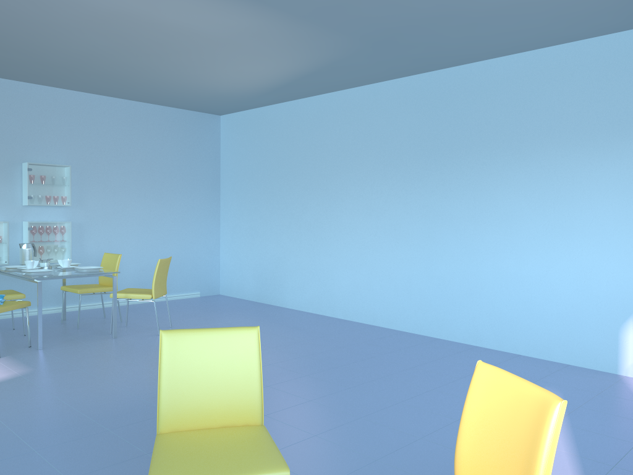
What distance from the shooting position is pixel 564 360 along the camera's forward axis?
417cm

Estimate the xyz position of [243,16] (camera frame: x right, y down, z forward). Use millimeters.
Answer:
(-511, -1555, 3858)

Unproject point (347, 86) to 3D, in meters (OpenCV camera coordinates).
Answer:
(0.34, -1.62, 5.89)

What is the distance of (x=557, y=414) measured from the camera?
1180 mm

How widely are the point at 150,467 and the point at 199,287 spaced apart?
604 centimetres

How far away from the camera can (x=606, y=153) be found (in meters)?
4.06

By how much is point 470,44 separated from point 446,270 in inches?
75.9

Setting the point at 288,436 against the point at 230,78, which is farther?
the point at 230,78

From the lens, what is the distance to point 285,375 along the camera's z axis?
3.79 metres

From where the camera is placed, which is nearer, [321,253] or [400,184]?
[400,184]

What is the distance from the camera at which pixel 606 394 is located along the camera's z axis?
3.45 meters

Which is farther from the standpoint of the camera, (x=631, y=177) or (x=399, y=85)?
(x=399, y=85)

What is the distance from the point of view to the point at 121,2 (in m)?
3.64

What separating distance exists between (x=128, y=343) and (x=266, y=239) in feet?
8.46

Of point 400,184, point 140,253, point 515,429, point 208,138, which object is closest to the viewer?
point 515,429

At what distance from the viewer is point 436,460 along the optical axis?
2.47 metres

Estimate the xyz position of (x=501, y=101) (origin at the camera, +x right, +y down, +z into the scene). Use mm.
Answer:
(1585, -1165, 4708)

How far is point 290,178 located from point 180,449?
5.05 meters

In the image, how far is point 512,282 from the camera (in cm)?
447

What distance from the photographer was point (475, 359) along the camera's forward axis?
168 inches

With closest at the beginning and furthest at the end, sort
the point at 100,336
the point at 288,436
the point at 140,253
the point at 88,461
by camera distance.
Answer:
1. the point at 88,461
2. the point at 288,436
3. the point at 100,336
4. the point at 140,253

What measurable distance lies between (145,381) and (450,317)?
2.68 m

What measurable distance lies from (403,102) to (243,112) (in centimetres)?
260
